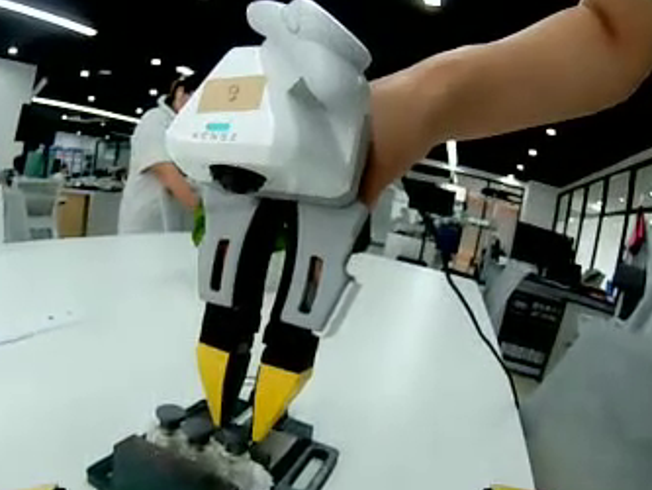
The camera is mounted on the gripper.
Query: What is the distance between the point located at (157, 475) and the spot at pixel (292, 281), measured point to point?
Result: 13.3cm or so.
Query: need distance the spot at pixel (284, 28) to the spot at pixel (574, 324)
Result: It's about 290.0cm.
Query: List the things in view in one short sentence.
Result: In view are a handheld gripper with yellow tips, a person's arm, a dark object with round knobs, a white table, a black cable, another person, desks, monitors and ceiling lights.
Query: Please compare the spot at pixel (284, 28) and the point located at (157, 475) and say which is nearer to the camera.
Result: The spot at pixel (284, 28) is closer to the camera.
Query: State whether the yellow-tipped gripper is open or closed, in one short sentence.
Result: The gripper is mostly closed, with only a narrow gap between its yellow tips.
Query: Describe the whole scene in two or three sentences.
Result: A person's arm reaches in from the right to hold a white and grey gripper device with yellow tips over a dark object with round black knobs on a white table. Behind it is a room like an office or workshop, with a dark ceiling, bright lights, desks and monitors. Another person in a light-coloured top stands at the far side of the table on the left.
